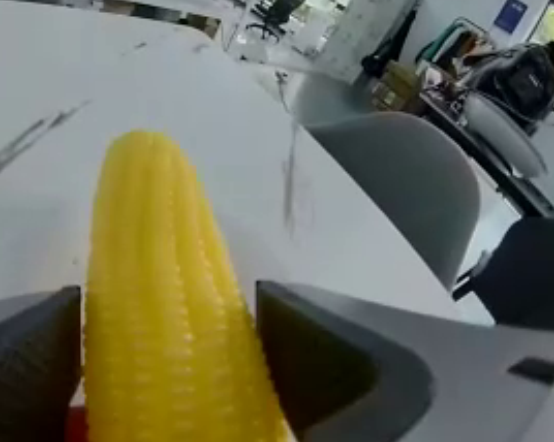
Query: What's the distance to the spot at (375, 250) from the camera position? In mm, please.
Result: approx. 264 millimetres
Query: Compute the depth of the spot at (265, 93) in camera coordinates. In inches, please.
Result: approx. 14.0 inches
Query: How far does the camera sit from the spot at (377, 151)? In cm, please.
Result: approx. 60.4 centimetres
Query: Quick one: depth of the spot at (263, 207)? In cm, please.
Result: approx. 22.5 centimetres
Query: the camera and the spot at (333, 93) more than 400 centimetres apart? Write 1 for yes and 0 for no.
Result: 0
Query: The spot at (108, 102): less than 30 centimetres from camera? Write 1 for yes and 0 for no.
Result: 1
